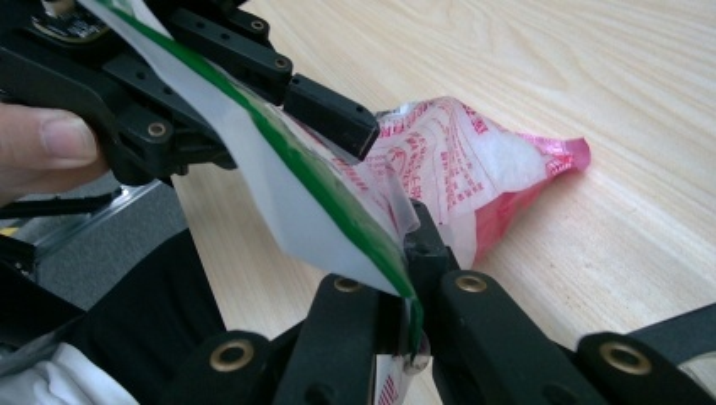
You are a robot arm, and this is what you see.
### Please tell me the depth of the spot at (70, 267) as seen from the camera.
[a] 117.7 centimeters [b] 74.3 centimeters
a

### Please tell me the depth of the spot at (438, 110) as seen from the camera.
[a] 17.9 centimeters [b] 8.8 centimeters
a

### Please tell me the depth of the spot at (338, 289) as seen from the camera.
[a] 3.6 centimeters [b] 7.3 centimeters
b

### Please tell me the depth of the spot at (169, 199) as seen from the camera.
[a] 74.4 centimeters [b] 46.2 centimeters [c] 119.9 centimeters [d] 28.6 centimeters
c

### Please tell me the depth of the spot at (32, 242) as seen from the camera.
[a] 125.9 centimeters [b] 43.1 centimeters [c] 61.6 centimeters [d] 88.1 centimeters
a

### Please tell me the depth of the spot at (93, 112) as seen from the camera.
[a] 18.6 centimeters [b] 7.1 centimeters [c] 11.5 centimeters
c

